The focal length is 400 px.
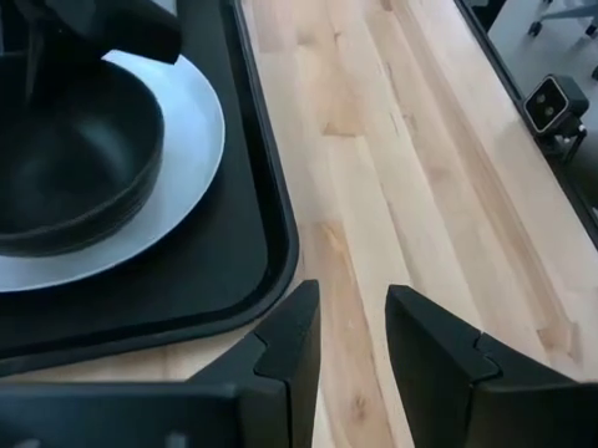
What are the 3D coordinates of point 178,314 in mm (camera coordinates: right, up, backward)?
(-82, -62, -280)

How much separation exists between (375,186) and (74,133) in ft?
0.802

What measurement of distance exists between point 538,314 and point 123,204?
31.5 centimetres

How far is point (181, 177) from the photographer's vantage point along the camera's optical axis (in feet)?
1.072

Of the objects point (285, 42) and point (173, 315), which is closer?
point (173, 315)

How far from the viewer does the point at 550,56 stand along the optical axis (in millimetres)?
1867

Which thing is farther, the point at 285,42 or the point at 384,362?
the point at 285,42

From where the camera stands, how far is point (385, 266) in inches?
12.48

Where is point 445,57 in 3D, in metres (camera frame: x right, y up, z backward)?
(0.169, 0.192, -0.458)

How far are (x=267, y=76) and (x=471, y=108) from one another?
0.712 feet

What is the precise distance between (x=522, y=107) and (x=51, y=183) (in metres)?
0.456

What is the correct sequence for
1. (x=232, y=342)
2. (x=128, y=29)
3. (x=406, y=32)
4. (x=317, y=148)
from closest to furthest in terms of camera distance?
(x=128, y=29)
(x=232, y=342)
(x=317, y=148)
(x=406, y=32)

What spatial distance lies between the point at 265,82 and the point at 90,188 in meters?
0.192

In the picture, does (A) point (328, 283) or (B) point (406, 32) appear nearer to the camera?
(A) point (328, 283)

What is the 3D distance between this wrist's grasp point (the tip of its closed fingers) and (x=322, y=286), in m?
0.195

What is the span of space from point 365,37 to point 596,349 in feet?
1.249

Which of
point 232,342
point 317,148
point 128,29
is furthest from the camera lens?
point 317,148

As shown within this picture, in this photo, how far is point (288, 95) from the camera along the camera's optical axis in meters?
0.395

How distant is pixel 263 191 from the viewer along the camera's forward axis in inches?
13.11

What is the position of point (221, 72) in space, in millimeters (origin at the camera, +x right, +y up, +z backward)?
(-76, 148, -398)

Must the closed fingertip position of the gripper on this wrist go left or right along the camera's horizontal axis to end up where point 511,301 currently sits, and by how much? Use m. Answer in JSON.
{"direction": "right", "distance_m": 0.155}

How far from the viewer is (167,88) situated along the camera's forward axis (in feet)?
1.204

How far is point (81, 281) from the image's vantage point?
0.282m

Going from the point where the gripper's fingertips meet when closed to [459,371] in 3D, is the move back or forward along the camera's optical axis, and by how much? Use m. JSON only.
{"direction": "back", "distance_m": 0.046}

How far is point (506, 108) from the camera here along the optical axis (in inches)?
16.81

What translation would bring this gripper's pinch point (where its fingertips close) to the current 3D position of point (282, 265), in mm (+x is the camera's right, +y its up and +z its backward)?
(-27, -11, -188)

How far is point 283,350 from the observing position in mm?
68
